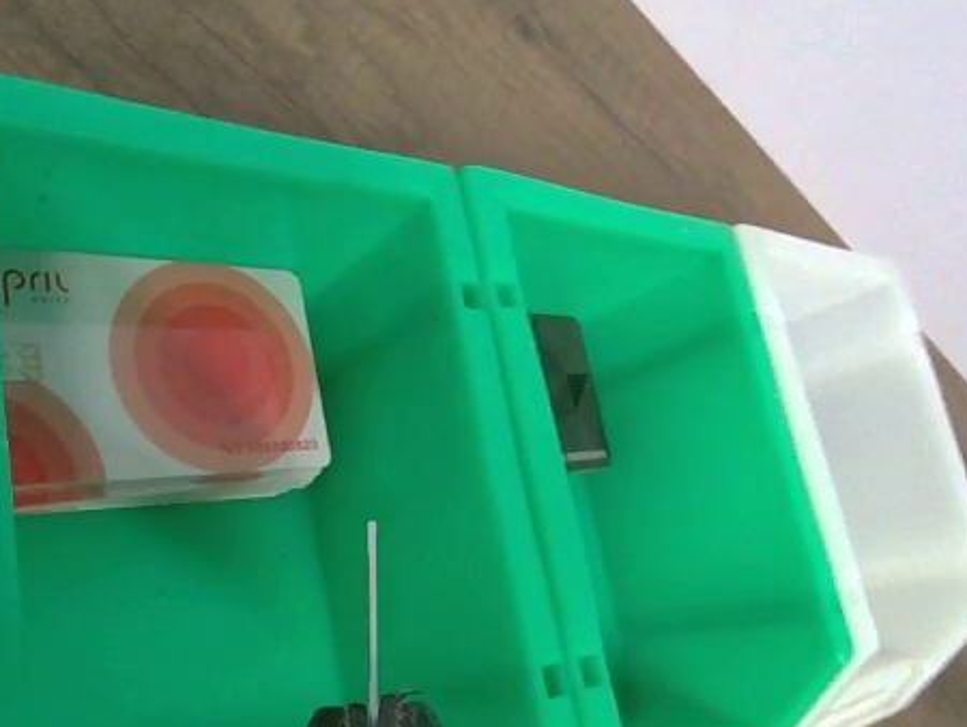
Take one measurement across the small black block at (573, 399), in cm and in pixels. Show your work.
Physical size ≈ 5.5 cm
Opposite edges: (553, 317), (590, 467)
Size in pixels = √((590 - 553)² + (467 - 317)²) = 154 px
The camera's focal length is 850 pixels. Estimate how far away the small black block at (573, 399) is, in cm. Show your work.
Distance = focal length · physical size / size in pixels = 850 · 5.5 / 154 = 30.4 cm
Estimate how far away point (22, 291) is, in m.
0.184
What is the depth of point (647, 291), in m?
0.290
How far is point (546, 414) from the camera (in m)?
0.197
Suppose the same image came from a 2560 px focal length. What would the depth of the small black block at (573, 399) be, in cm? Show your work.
Distance = focal length · physical size / size in pixels = 2560 · 5.5 / 154 = 91.4 cm
